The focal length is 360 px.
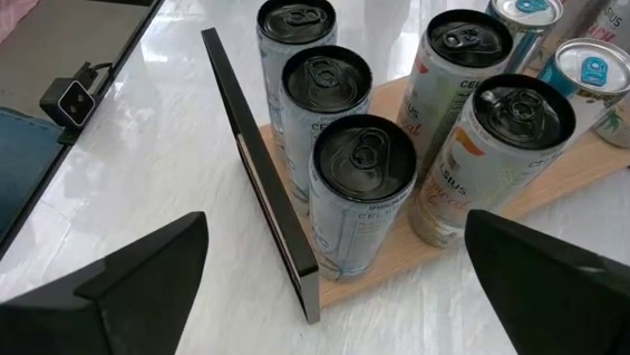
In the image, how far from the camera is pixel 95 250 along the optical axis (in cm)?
37.1

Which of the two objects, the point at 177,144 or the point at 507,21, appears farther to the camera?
the point at 177,144

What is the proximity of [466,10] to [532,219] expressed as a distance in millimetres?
247

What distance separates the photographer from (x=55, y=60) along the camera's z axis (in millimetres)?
1624

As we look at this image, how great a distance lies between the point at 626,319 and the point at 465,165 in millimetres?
175

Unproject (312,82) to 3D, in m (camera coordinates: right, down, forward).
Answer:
(-0.002, -0.057, 0.217)

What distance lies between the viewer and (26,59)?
163.7cm

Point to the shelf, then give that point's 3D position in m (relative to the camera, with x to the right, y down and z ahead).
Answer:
(403, 242), at (0.079, 0.059, 0.331)

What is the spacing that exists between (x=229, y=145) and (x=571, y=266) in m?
0.40

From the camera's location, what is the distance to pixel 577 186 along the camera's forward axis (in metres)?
0.36

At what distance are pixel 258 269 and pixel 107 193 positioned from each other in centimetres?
20.0

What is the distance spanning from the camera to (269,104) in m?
0.30

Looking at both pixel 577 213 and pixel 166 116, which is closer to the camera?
pixel 577 213

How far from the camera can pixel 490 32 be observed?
23.7 centimetres

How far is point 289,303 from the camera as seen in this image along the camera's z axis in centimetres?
34.4

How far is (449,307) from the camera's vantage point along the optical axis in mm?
342

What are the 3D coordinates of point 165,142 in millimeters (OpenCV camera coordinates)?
(-186, -44, 442)

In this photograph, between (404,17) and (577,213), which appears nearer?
(577,213)
